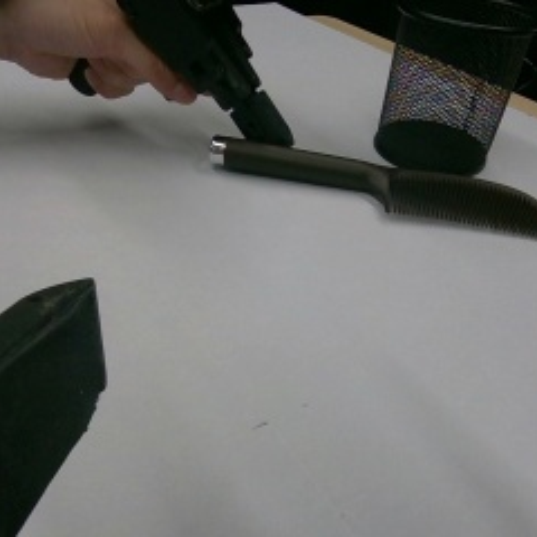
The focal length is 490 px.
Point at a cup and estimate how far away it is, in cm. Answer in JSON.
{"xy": [464, 39], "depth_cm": 27.5}
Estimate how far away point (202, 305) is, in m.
0.23
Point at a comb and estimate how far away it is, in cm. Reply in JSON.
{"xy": [473, 202], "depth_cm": 29.9}
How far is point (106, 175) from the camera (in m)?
0.30
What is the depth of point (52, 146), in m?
0.33
